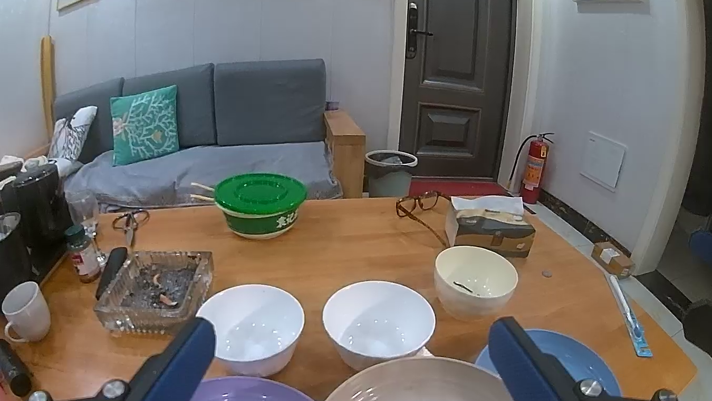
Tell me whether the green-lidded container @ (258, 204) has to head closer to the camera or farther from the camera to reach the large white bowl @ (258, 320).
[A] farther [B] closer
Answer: B
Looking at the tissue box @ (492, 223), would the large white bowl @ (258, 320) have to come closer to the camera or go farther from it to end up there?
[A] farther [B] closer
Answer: A
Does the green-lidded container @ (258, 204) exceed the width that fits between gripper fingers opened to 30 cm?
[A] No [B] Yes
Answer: A
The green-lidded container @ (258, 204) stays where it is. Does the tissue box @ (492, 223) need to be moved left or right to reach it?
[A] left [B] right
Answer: A
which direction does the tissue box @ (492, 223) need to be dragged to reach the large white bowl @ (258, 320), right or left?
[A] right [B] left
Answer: B
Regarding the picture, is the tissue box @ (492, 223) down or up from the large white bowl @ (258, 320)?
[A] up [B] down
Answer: A
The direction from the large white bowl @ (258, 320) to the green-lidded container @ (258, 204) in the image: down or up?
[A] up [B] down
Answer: A
